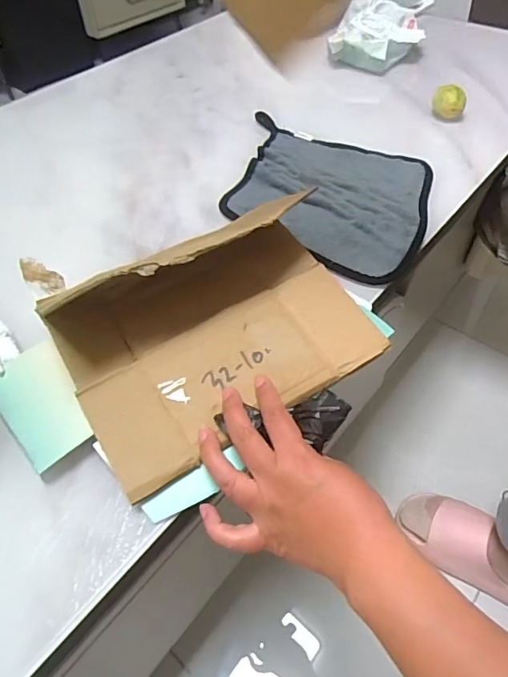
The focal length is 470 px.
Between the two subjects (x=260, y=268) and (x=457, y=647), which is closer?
(x=457, y=647)

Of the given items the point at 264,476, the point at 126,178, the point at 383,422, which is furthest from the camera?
the point at 383,422

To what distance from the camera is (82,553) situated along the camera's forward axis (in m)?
0.323

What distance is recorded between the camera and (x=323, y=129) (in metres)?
0.858

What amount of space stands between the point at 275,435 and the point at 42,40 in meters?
2.082

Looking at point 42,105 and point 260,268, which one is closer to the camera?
point 260,268

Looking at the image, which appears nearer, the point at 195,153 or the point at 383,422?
the point at 195,153

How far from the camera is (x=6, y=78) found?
1836mm

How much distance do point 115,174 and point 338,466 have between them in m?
0.491

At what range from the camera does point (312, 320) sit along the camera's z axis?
0.411m

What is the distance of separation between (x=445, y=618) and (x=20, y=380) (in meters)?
0.350

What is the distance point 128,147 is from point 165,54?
0.310m

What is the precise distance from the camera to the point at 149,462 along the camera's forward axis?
13.49 inches

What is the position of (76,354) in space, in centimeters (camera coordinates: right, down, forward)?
(-14.5, 1.3, 38.5)

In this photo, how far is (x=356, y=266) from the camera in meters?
0.485

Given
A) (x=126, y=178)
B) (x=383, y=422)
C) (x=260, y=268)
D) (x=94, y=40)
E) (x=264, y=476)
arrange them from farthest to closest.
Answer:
(x=94, y=40)
(x=383, y=422)
(x=126, y=178)
(x=260, y=268)
(x=264, y=476)

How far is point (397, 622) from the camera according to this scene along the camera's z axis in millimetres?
267

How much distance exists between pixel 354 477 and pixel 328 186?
0.378m

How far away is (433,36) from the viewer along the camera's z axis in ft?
2.774

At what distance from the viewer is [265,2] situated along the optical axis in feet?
0.952

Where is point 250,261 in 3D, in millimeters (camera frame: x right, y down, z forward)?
(-3, -73, 447)

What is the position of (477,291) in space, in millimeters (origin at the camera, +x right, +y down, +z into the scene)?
(465, -97, 979)

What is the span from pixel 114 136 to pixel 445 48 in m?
0.608
